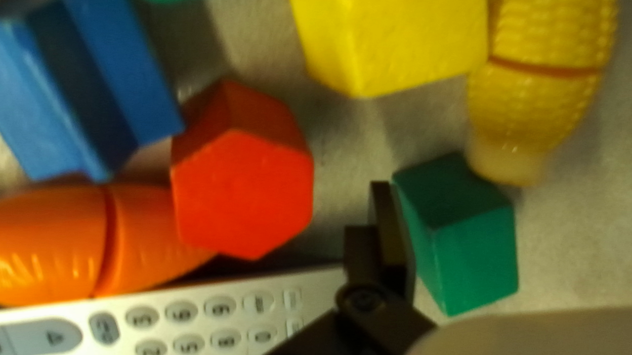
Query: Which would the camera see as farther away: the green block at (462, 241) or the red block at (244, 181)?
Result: the green block
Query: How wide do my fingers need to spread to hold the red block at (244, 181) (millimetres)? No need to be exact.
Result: 35 mm
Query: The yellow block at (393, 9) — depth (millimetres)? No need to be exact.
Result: 135 mm
